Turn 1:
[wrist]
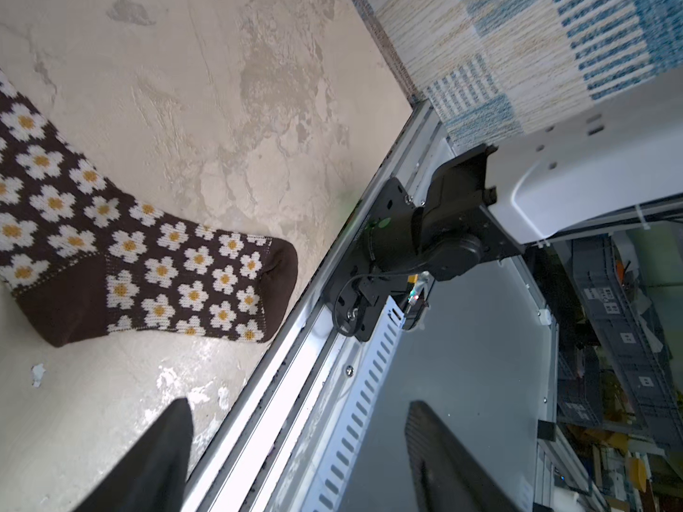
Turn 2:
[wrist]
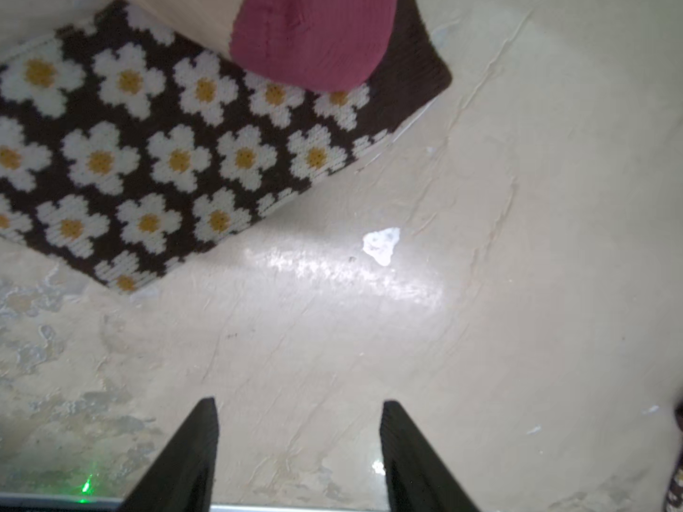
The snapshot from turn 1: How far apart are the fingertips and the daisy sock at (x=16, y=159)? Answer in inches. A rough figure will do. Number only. 8
